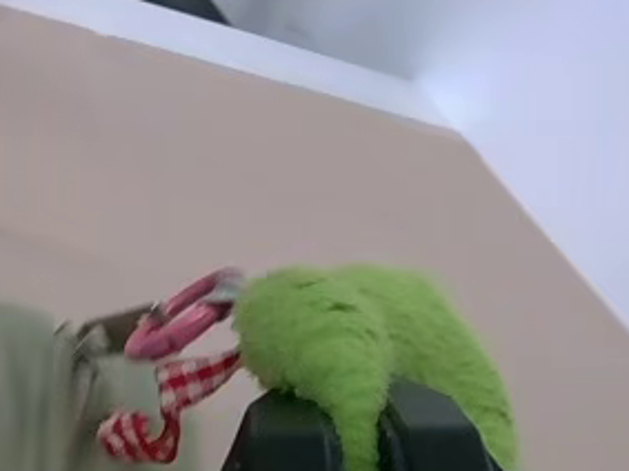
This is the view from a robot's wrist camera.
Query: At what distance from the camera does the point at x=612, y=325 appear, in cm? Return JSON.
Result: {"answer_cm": 69.9}
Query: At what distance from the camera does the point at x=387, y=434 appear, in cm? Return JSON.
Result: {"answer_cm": 7.7}
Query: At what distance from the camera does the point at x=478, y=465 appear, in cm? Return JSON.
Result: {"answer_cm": 7.4}
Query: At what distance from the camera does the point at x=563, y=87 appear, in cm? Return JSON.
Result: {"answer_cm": 80.2}
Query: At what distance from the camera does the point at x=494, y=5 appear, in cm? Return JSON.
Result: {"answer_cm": 88.8}
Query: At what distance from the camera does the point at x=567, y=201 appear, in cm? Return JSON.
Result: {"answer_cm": 77.4}
